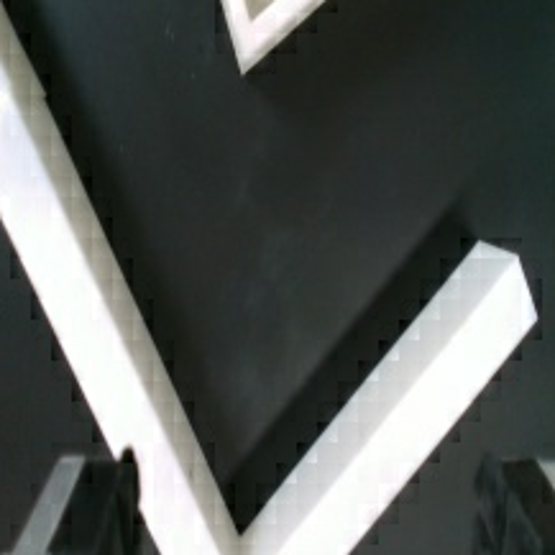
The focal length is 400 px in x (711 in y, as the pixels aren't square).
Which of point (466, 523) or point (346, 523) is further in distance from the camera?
point (466, 523)

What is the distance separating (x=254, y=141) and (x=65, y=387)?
4.31 inches

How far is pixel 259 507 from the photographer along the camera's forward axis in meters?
0.206

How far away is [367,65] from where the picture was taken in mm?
192

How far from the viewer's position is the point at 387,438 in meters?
0.181

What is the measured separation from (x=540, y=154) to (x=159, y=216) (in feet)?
0.629

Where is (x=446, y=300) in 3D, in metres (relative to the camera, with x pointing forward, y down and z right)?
(0.197, 0.006, 0.082)

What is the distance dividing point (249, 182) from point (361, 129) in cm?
5.6

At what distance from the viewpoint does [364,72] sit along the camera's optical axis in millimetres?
192

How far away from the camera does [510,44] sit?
199 mm

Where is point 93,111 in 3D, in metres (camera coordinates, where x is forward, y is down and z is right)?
(0.181, -0.042, -0.082)

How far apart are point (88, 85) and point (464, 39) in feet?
0.577

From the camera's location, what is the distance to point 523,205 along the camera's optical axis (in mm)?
208

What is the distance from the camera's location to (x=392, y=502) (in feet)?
0.704

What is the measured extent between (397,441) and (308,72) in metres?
0.104

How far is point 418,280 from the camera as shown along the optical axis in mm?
205

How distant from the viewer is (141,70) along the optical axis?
0.596ft

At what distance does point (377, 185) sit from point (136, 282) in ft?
0.388

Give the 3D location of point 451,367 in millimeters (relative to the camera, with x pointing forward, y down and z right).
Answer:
(181, 23, 78)

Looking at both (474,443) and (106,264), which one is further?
(474,443)
